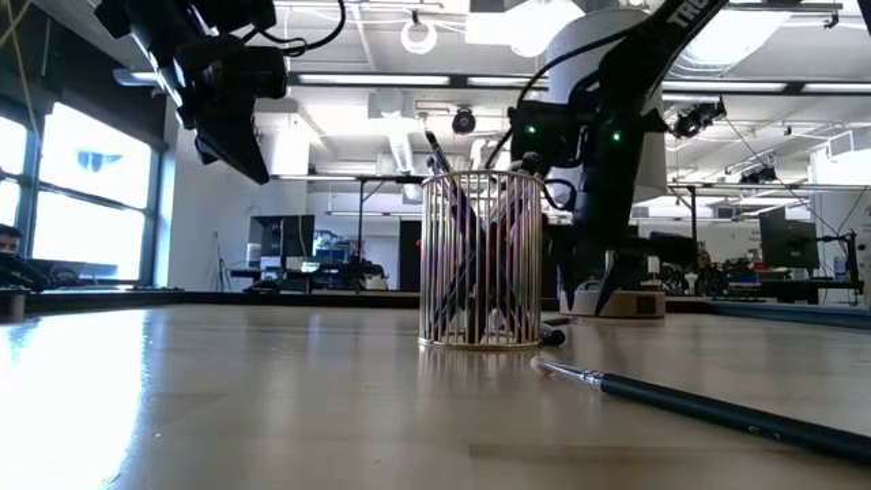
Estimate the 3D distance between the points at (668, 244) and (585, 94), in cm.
16.8
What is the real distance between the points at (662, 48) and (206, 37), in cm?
40.9
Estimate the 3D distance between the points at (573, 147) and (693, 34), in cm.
16.3
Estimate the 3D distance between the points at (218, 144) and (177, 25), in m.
0.119
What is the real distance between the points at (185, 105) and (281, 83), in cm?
9.6
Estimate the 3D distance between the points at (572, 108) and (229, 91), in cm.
33.4
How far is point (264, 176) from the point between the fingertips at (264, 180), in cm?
0.5
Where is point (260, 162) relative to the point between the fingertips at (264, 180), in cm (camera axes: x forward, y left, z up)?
-0.5, 0.2, 1.6
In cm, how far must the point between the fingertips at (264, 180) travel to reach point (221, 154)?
4.8
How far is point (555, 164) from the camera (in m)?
0.470
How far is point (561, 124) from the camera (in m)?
0.451
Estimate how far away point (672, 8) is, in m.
0.439
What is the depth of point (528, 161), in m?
0.479
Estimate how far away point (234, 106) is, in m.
0.412
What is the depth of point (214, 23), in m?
0.452
